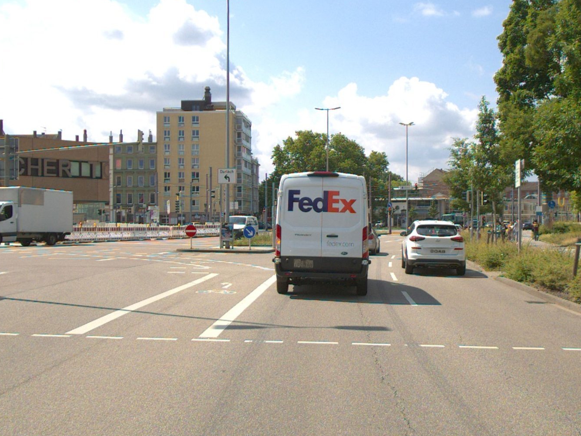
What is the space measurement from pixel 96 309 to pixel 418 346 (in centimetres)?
577

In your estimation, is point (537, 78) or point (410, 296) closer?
point (410, 296)

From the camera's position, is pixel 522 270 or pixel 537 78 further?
pixel 537 78

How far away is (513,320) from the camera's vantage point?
1159cm

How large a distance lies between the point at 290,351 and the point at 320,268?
576cm

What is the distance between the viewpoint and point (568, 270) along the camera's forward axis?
1628 centimetres

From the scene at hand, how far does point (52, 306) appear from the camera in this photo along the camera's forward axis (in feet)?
40.7

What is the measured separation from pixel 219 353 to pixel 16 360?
88.2 inches

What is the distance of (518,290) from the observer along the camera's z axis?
16.8 metres

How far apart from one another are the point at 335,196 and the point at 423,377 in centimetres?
742

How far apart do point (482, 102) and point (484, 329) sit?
18.3 meters

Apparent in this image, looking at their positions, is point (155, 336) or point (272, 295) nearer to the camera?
point (155, 336)

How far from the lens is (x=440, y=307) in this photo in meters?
13.2

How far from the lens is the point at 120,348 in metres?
8.61

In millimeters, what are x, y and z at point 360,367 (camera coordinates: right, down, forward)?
(764, 1554, 7664)

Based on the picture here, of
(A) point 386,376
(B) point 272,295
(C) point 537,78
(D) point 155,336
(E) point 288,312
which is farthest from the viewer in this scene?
(C) point 537,78

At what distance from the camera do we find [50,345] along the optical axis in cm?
877

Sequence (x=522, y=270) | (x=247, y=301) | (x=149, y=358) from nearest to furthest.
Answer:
(x=149, y=358) < (x=247, y=301) < (x=522, y=270)

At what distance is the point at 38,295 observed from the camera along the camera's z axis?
557 inches

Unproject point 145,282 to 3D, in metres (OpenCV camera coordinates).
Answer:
(-3.53, 1.51, 17.22)

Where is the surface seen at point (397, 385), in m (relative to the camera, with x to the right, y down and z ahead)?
(1.04, 1.54, 6.80)

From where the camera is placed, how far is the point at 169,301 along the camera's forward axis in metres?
13.5

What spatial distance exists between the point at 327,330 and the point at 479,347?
7.51ft
